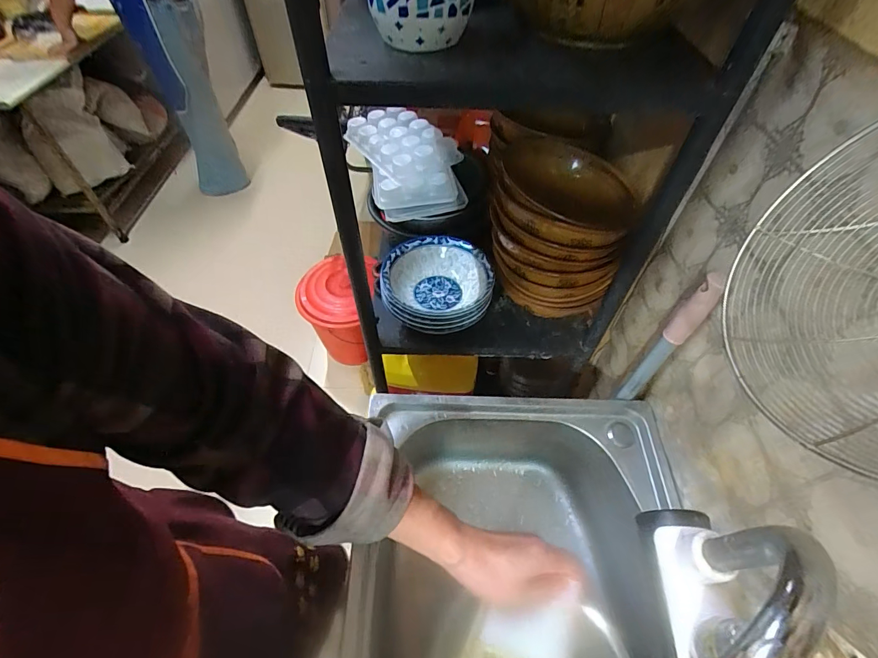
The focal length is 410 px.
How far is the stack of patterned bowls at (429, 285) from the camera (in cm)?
67.9
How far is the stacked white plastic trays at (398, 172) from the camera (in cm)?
71.7
